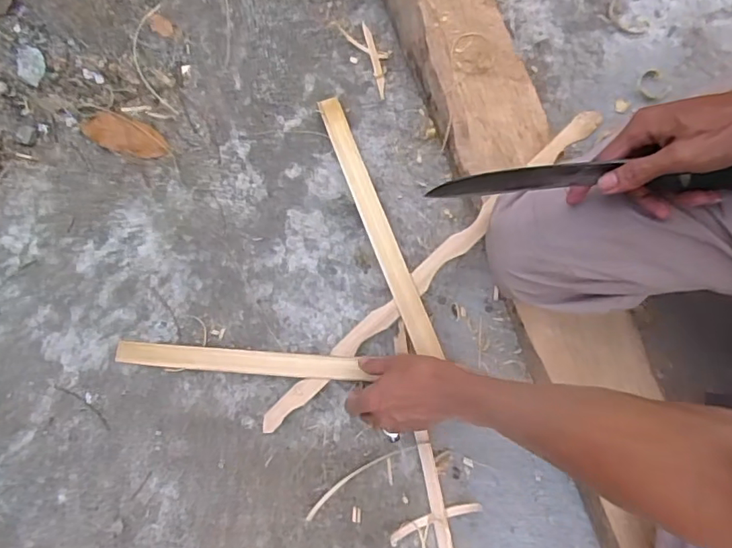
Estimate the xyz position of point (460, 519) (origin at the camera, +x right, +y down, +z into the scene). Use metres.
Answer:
(0.110, 0.286, 0.622)

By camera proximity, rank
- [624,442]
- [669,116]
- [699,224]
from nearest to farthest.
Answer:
[624,442] → [669,116] → [699,224]

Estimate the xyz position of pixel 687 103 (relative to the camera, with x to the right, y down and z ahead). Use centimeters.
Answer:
(24.9, -13.2, 41.3)

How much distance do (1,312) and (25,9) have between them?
1.396 feet

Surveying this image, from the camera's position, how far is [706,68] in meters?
0.709

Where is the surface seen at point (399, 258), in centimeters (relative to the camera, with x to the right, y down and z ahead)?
(4.0, -1.9, 64.2)

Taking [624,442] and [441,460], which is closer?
[624,442]

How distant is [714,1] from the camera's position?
0.727 meters

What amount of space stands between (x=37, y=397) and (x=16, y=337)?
8.3 centimetres

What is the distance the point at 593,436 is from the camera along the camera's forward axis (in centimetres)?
34.4

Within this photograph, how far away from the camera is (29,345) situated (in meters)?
0.673

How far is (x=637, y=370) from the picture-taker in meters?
0.592

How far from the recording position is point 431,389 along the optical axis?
50.0 centimetres

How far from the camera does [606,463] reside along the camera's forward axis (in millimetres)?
326

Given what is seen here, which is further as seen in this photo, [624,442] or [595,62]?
[595,62]

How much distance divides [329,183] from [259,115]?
139 mm

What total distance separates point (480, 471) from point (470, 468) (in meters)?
0.013

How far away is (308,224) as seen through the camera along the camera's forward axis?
696 millimetres

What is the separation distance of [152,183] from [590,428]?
1.993ft

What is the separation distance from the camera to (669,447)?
30.5 centimetres

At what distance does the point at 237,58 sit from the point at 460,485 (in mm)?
629

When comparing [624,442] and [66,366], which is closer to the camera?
[624,442]

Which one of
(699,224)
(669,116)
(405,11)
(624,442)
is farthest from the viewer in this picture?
(405,11)
